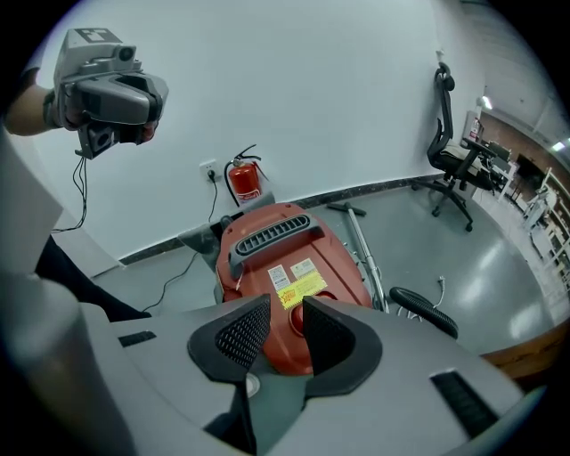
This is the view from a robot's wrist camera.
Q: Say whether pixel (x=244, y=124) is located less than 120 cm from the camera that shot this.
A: yes
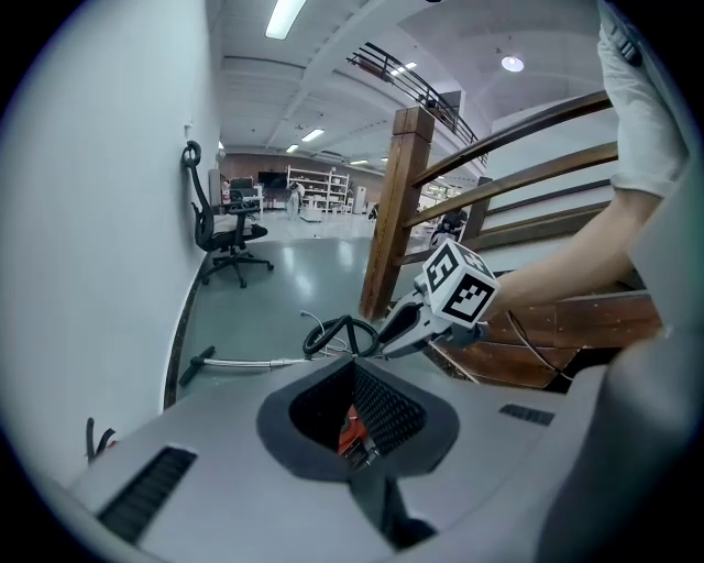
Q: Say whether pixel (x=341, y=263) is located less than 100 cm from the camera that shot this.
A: no
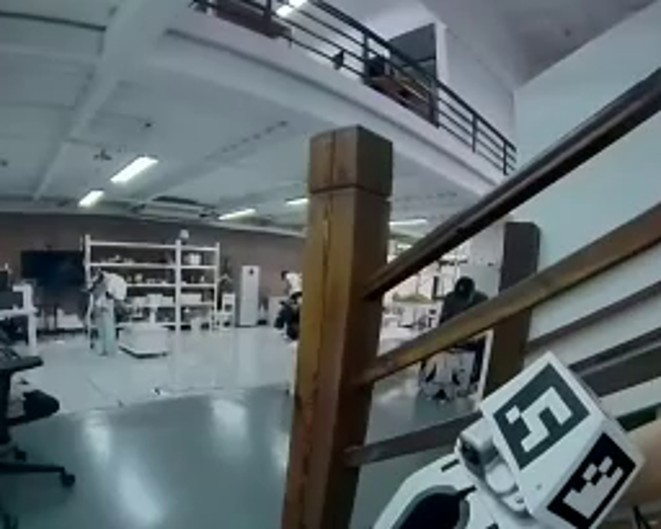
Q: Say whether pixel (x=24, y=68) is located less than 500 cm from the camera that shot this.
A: yes
